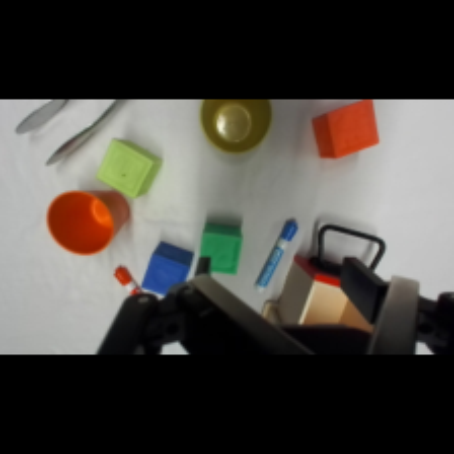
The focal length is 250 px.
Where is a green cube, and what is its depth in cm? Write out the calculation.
Location: (130, 169)
Edges: (118, 189), (139, 147)
Span in pixels = sqrt((139 - 118)^2 + (189 - 147)^2) = 47 px
Physical span: about 5.9 cm
Depth = focal length * physical span / span in pixels = 250 * 5.9 / 47 = 31.4 cm
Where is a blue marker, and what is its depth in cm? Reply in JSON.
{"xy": [290, 230], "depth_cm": 36.8}
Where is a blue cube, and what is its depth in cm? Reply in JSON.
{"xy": [169, 266], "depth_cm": 34.3}
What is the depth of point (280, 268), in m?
0.399
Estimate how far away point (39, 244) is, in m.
0.383
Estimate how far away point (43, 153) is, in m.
0.347
